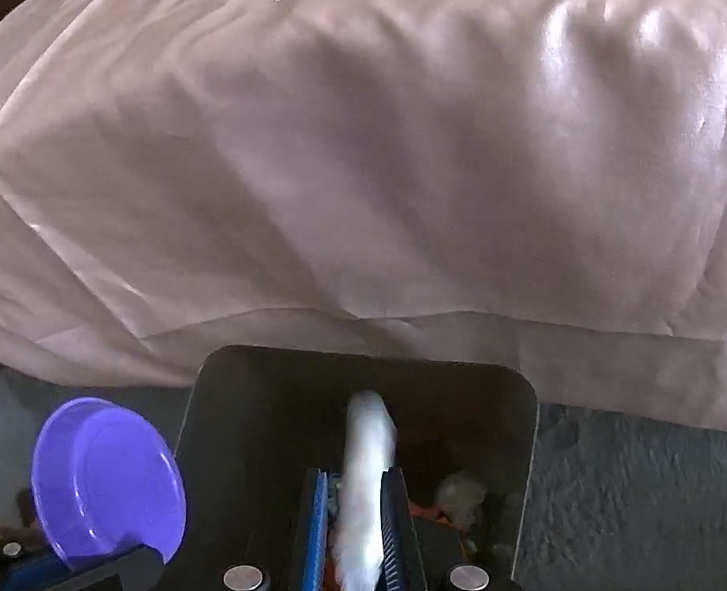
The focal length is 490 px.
how far between the surface at column 54, row 306 and the surface at column 112, row 161
Report lengths in cm. Number only.
Answer: 19.1
what's the real distance the surface at column 656, row 198 to the surface at column 59, row 32
Report lengths in cm. Number only.
Answer: 40.1
From the viewpoint of this shot, is the surface at column 656, row 198 under 30 centimetres away? Reply YES or NO.
Answer: YES
Who's farther from the camera here, the surface at column 112, row 161 or the surface at column 212, row 264?
Answer: surface at column 212, row 264
How much more depth does the surface at column 54, row 306 have than the surface at column 412, row 155? Report lengths in cm. Number only.
Answer: 14.9
Distance from camera to the surface at column 59, row 32: does it exceed 10 centimetres? Reply YES or NO.
Answer: YES
